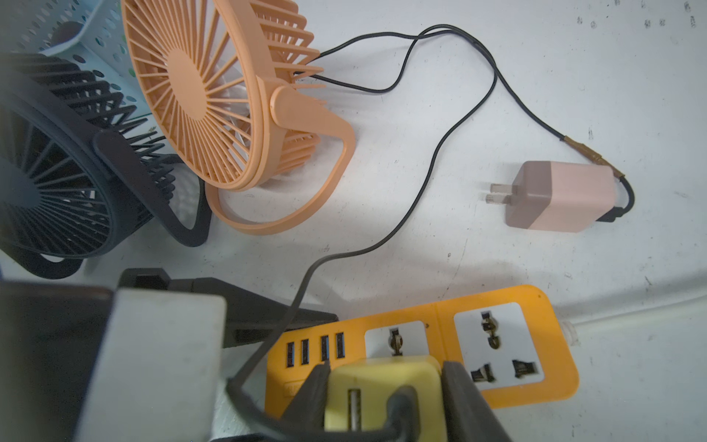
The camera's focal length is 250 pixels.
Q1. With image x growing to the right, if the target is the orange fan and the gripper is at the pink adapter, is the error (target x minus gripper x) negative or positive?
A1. negative

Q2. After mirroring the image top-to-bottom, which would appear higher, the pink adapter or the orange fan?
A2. the pink adapter

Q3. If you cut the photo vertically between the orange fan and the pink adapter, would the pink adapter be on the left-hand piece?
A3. no

